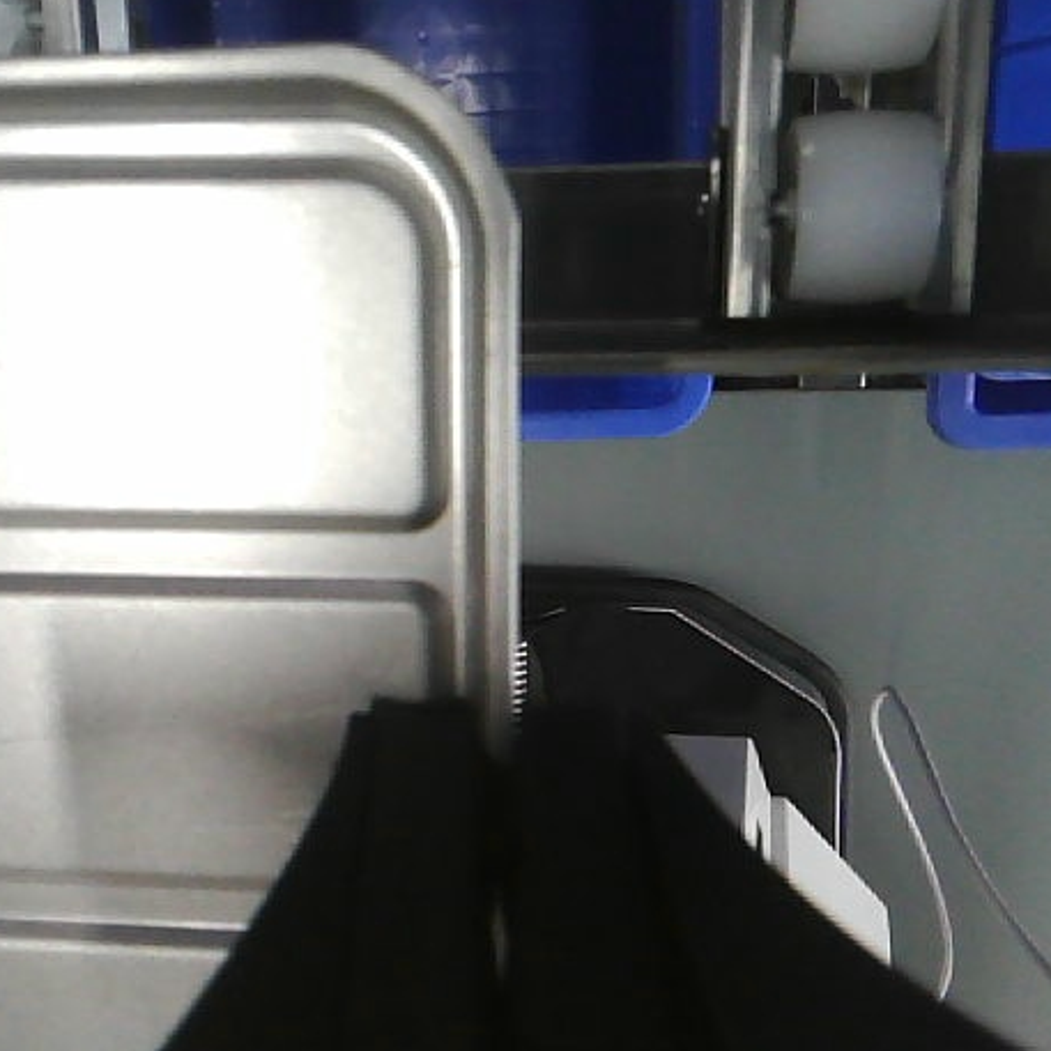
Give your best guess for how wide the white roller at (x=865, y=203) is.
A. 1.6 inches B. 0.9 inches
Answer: B.
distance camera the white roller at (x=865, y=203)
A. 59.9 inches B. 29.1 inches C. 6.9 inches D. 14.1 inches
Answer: C.
